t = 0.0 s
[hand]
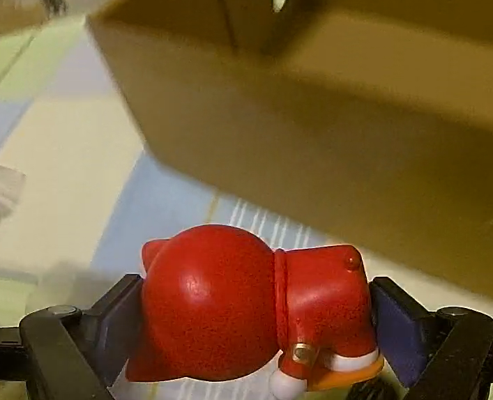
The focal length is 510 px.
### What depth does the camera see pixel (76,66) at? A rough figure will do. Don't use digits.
four hundred seventy-three millimetres

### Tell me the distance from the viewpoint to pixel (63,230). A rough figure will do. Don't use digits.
three hundred fifty-four millimetres

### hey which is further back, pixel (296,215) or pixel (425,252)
pixel (296,215)

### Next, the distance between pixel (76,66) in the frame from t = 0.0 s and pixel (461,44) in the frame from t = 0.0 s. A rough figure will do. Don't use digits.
three hundred fifty millimetres

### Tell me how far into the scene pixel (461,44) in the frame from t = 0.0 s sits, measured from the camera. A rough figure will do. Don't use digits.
three hundred seventy-eight millimetres

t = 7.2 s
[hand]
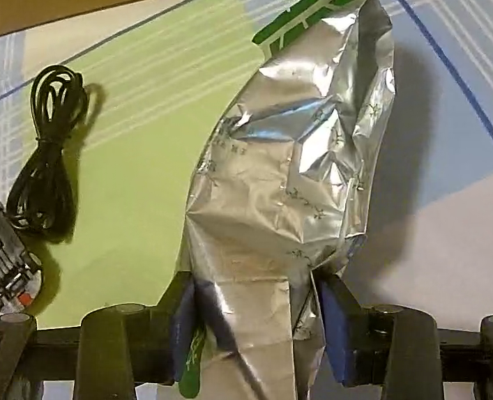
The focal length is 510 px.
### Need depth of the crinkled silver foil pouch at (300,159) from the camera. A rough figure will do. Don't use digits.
one hundred thirty-three millimetres

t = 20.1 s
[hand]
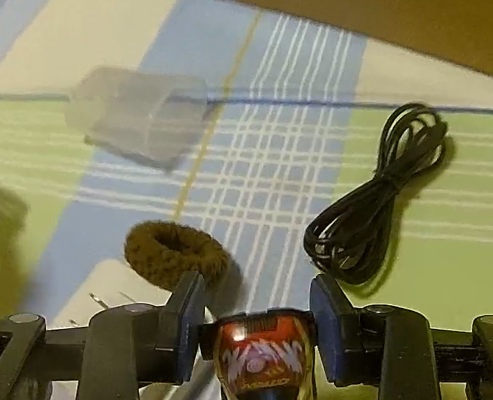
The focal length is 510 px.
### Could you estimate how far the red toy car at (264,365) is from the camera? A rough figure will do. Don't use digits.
one hundred sixteen millimetres

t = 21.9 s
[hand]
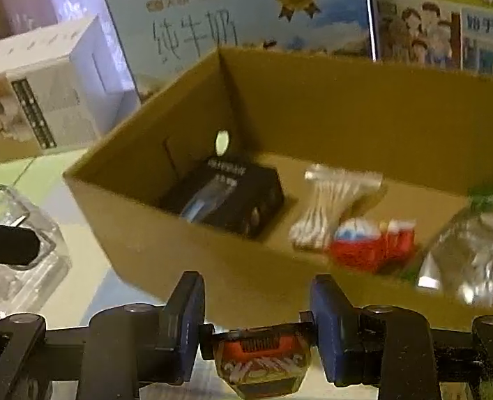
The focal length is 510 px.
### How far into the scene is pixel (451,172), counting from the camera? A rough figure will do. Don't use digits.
four hundred forty-five millimetres

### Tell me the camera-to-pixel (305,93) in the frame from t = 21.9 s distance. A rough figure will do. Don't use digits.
four hundred eighty-two millimetres

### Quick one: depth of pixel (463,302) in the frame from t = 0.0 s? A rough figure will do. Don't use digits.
two hundred sixty-two millimetres

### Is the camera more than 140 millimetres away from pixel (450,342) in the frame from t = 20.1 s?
nope

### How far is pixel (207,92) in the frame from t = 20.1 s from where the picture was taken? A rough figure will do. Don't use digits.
two hundred ninety-nine millimetres

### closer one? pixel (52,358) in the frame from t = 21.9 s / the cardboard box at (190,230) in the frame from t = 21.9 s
pixel (52,358) in the frame from t = 21.9 s

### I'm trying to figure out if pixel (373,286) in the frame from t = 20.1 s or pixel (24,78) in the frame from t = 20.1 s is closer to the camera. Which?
pixel (373,286) in the frame from t = 20.1 s

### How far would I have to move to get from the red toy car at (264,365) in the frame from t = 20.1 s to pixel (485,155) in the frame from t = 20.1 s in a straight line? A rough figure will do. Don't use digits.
one hundred seventy-three millimetres

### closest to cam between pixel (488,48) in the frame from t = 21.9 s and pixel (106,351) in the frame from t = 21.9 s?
pixel (106,351) in the frame from t = 21.9 s

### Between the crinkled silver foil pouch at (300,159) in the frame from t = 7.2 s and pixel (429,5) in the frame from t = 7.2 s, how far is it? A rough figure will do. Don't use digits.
one hundred fifty-five millimetres

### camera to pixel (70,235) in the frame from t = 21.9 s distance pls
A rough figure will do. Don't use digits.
five hundred thirty-eight millimetres

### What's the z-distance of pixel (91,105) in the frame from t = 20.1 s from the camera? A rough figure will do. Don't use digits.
two hundred eighty-eight millimetres

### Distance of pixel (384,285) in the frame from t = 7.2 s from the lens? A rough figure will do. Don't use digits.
one hundred eighty-nine millimetres

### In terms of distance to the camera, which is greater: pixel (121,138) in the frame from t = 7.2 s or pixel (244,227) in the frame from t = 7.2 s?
pixel (121,138) in the frame from t = 7.2 s

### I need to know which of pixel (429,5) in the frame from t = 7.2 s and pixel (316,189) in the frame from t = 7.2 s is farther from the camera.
pixel (429,5) in the frame from t = 7.2 s

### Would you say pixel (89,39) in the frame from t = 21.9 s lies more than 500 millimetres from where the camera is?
yep

